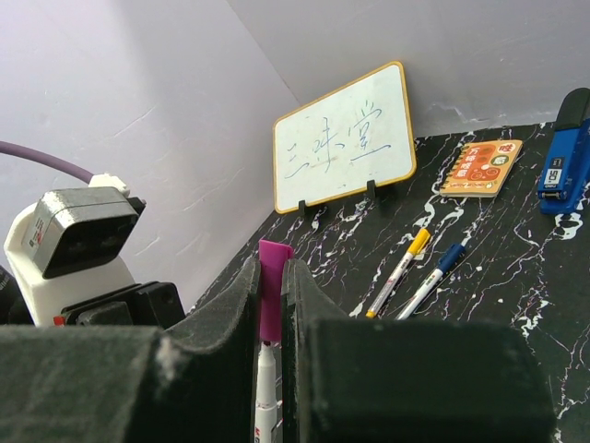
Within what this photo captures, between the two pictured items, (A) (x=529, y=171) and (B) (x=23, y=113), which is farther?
(B) (x=23, y=113)

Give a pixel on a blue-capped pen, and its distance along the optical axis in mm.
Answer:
(433, 277), 416 mm

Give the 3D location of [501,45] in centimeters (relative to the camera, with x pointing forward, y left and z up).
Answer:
(48.4, -27.7, 24.2)

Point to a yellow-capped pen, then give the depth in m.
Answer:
[398,270], 0.456 m

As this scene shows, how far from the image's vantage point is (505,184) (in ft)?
1.511

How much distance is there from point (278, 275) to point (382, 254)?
390 millimetres

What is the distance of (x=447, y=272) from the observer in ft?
1.380

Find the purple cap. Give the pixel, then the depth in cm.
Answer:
(270,300), 14.6 cm

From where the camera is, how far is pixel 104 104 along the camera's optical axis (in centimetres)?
64.9

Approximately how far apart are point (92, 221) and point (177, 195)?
0.586 meters

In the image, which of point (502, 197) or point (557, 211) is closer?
point (557, 211)

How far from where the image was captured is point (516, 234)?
399mm

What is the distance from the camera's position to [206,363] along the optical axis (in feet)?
0.146

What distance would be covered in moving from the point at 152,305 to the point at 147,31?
2.149 feet

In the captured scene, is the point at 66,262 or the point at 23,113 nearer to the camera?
the point at 66,262

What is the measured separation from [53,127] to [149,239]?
0.828 feet

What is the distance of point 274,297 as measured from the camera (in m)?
0.145

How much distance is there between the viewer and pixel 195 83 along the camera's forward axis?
73.1 centimetres

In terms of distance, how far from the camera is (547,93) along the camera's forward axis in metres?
0.490

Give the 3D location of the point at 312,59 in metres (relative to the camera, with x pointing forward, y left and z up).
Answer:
(0.733, -0.033, 0.335)
